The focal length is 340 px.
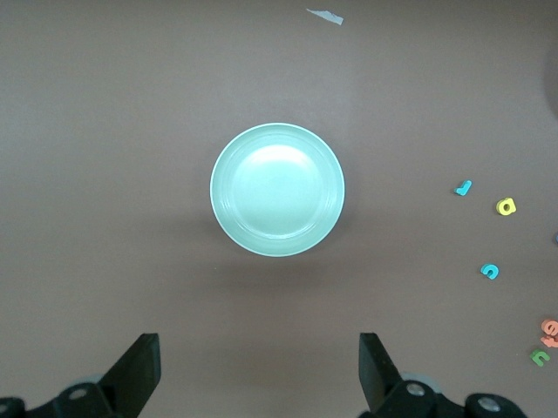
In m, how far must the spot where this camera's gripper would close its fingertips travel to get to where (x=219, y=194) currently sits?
0.358

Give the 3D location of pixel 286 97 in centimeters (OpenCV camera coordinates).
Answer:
(0.7, -17.1, 50.2)

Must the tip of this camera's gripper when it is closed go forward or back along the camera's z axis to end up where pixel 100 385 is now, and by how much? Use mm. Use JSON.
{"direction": "back", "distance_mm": 52}

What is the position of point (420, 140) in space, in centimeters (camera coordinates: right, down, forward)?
(21.2, -11.1, 51.4)

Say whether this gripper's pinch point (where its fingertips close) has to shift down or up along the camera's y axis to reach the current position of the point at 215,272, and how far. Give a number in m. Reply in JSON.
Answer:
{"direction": "down", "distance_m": 0.033}

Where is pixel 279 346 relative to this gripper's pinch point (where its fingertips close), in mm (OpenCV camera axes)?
(6, 160, 397)

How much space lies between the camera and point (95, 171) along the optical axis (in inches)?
20.22

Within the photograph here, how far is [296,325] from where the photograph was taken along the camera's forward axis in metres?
0.556

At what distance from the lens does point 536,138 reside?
1.697 ft

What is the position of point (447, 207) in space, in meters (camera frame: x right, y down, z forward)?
(0.262, -0.008, 0.531)

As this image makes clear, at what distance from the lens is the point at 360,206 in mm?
528

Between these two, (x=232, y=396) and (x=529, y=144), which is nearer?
(x=529, y=144)

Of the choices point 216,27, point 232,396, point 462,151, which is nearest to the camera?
point 216,27

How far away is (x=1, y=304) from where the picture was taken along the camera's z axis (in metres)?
0.543

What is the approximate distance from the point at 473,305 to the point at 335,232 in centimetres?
26.6

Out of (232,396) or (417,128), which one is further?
(232,396)

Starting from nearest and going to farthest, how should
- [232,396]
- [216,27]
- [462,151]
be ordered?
[216,27] → [462,151] → [232,396]

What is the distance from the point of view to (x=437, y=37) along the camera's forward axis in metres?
0.492

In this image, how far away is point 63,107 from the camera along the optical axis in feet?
1.635

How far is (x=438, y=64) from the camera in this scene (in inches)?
19.61

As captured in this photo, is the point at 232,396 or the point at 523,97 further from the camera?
the point at 232,396

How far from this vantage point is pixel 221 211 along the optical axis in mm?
505

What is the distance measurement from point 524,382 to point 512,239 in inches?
10.21

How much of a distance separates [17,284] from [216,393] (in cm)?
36.9

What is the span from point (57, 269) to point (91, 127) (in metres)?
0.233

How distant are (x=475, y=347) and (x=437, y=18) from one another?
529 millimetres

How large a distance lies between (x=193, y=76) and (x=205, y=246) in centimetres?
25.7
